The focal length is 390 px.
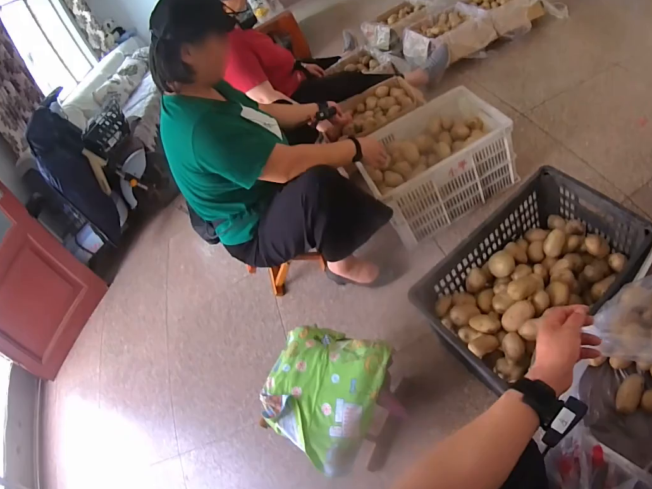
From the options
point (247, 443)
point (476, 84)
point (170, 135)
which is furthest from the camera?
point (476, 84)

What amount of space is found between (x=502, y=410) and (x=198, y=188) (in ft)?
2.899

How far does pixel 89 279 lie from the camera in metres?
2.005

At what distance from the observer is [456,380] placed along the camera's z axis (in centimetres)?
93.9

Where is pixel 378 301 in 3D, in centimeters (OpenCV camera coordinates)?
(16.2, 17.9, 121.2)

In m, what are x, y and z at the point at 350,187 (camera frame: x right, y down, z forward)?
(0.060, -0.139, 0.943)

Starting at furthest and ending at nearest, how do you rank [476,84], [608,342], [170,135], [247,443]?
1. [476,84]
2. [247,443]
3. [170,135]
4. [608,342]

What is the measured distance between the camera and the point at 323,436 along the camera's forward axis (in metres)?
0.806

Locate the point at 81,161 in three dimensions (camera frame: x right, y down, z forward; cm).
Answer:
(-142.1, -40.7, 185.3)

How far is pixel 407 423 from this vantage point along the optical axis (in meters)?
0.935

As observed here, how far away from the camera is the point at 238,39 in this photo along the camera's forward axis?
1.361m

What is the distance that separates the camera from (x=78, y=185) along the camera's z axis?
72.75 inches

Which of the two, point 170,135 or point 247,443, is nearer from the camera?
point 170,135

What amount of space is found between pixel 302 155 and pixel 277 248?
0.910ft

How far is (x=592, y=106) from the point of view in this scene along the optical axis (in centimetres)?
125.7

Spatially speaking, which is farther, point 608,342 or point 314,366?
point 314,366

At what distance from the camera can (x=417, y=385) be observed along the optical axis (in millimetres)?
990

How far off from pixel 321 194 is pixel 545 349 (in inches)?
25.50

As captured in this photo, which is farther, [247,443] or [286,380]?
[247,443]

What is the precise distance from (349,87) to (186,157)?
0.973 metres

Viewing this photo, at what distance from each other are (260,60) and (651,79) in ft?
5.858

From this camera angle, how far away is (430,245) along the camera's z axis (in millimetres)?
1206

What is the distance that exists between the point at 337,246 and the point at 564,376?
2.451 feet
